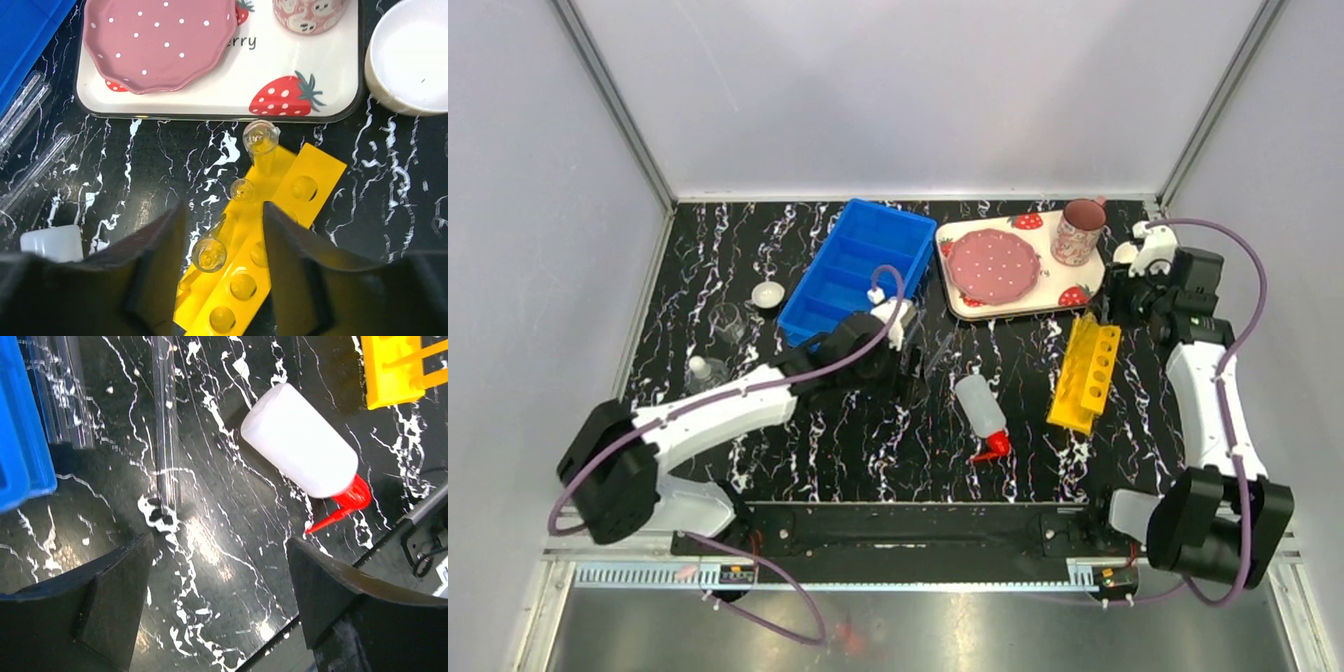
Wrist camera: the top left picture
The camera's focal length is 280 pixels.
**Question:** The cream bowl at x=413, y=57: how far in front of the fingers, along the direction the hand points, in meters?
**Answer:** Approx. 0.211 meters.

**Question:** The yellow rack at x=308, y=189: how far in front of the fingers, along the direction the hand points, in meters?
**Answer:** Approx. 0.052 meters.

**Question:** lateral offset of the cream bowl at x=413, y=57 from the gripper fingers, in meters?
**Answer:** Looks like 0.212 meters right.

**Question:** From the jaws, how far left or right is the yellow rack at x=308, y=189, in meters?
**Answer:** My estimate is 0.069 meters right.

